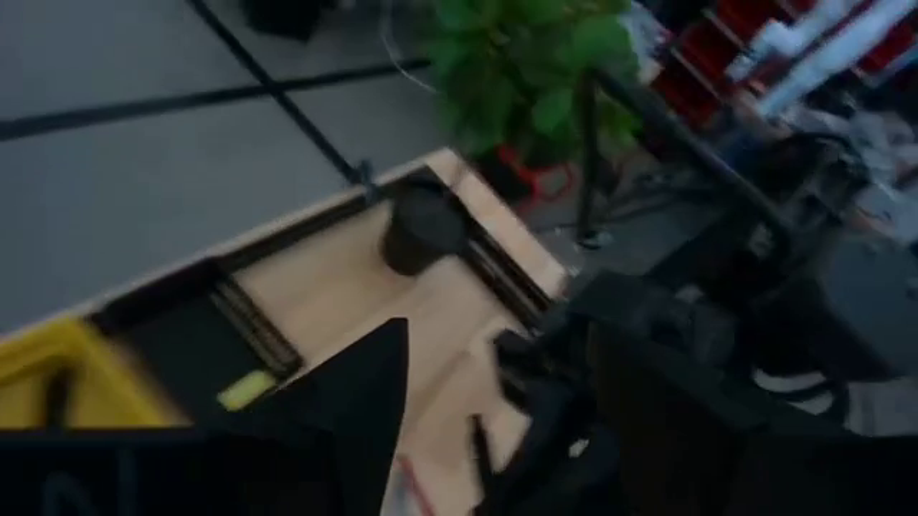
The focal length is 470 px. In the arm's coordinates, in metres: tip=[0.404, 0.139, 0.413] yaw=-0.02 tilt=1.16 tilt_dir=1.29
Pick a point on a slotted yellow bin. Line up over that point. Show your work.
Slotted yellow bin: pixel (112, 402)
Spot straight below the gripper: below the picture
Gap right in the picture ~ -0.125 m
Gap up in the picture ~ 0.117 m
Picture right, in the arm's axes = (cos(yaw), sin(yaw)) = (cos(-0.02), sin(-0.02)) = (1.000, -0.020)
Picture up, in the arm's axes = (-sin(yaw), cos(yaw)) = (0.020, 1.000)
Move = gap right * picture right + gap up * picture up = -0.125 * (1.000, -0.020) + 0.117 * (0.020, 1.000) = (-0.123, 0.120) m
New position = tip + move = (0.404, 0.139) + (-0.123, 0.120) = (0.281, 0.259) m
Distance to move = sqrt((-0.123)**2 + 0.120**2) = 0.172 m
Lined up before the move (within 0.02 m)? 0.172 >= 0.02, so no
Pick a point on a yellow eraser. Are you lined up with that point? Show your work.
Yellow eraser: pixel (256, 381)
Spot straight below the gripper: below the picture
Gap right in the picture ~ -0.019 m
Gap up in the picture ~ 0.168 m
Picture right, in the arm's axes = (cos(yaw), sin(yaw)) = (cos(-0.02), sin(-0.02)) = (1.000, -0.020)
Picture up, in the arm's axes = (-sin(yaw), cos(yaw)) = (0.020, 1.000)
Move = gap right * picture right + gap up * picture up = -0.019 * (1.000, -0.020) + 0.168 * (0.020, 1.000) = (-0.016, 0.168) m
New position = tip + move = (0.404, 0.139) + (-0.016, 0.168) = (0.388, 0.307) m
Distance to move = sqrt((-0.016)**2 + 0.168**2) = 0.169 m
Lined up (within 0.02 m)? 0.169 >= 0.02, so no
